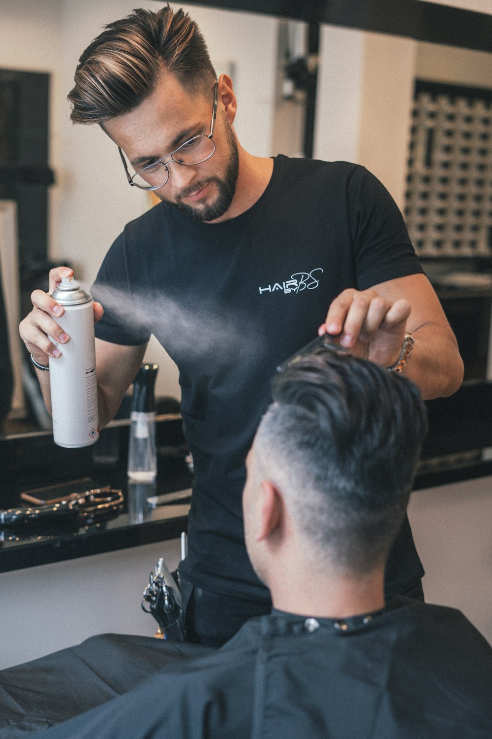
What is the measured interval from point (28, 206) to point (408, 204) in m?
2.80

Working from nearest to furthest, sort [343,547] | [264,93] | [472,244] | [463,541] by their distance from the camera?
[343,547], [463,541], [264,93], [472,244]

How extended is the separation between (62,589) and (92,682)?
54 centimetres

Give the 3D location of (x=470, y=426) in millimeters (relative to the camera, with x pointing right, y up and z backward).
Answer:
(815, -206, -2625)

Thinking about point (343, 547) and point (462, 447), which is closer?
point (343, 547)

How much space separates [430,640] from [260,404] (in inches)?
20.0

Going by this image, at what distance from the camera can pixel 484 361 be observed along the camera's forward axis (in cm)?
356

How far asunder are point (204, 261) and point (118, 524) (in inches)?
26.7

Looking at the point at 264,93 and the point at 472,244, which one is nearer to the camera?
the point at 264,93

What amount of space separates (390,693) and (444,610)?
218 millimetres

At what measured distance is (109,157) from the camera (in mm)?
2799

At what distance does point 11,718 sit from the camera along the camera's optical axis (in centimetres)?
120

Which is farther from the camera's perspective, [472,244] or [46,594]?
[472,244]

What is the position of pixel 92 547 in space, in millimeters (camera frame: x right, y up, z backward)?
(-348, -404, -1645)

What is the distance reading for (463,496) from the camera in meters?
2.34

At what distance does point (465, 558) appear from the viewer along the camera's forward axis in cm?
238

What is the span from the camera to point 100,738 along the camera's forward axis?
37.6 inches

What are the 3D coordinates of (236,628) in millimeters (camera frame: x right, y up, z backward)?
(-18, -495, -1386)

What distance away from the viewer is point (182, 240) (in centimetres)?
143

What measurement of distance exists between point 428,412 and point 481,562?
538mm

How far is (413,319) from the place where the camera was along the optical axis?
4.35 feet

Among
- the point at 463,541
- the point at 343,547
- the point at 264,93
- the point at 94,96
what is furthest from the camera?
the point at 264,93

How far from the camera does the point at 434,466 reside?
7.06 feet
